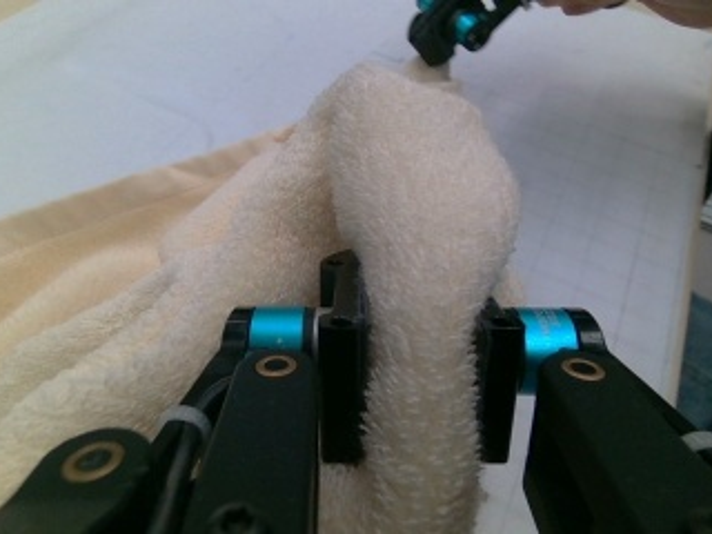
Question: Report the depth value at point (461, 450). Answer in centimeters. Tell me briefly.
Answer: Around 8.2 cm.

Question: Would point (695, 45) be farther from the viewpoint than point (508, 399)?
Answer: Yes.

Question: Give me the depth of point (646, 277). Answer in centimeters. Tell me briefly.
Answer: 26.1 cm from the camera.

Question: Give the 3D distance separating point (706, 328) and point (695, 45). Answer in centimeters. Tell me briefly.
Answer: They're about 25.9 cm apart.

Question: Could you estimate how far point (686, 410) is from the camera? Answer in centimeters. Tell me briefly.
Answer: The camera is 29.4 cm from point (686, 410).

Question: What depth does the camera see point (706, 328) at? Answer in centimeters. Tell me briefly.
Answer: It's 32.9 cm away.

